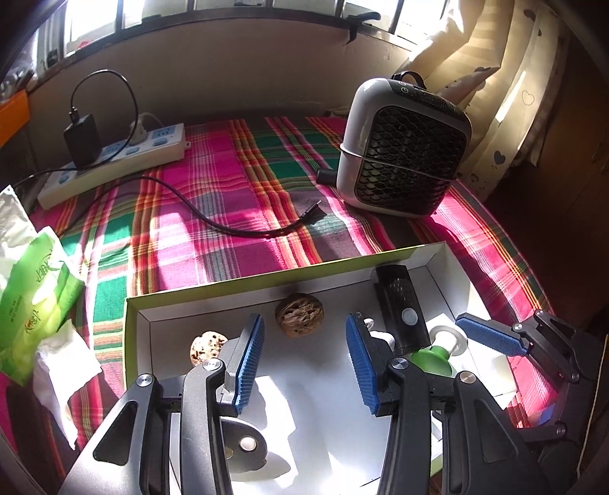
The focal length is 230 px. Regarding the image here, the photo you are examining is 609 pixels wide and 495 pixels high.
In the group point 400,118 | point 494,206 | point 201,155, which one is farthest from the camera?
point 494,206

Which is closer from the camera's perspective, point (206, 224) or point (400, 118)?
point (400, 118)

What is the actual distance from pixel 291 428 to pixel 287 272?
0.095 metres

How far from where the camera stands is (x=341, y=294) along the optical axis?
0.555 feet

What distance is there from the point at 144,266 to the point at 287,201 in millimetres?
144

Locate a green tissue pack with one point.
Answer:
(34, 304)

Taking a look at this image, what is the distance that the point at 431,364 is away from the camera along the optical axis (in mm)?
122

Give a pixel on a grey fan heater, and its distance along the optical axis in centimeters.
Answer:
(403, 146), 16.6 centimeters

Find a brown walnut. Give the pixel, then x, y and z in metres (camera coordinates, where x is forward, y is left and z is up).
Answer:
(299, 314), at (0.133, 0.002, -0.032)

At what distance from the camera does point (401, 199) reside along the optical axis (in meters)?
0.205

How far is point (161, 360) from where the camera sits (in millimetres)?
120

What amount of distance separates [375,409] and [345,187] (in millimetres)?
186

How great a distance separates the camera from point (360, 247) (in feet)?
0.662

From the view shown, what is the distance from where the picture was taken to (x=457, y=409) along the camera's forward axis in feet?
0.171

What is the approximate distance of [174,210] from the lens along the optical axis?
19.6 centimetres

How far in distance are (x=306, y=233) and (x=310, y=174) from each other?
9.8 cm

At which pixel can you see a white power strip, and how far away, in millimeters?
(114, 160), 205 millimeters

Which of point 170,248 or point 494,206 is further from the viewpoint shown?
point 494,206

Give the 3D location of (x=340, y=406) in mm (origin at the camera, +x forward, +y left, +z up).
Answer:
(123, -23, -91)

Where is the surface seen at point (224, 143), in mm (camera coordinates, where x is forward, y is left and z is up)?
(284, 110, 160)

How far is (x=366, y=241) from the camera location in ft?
0.676

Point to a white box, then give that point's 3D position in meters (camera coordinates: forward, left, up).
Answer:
[266,283], at (0.139, 0.022, -0.015)

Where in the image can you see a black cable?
[238, 232]
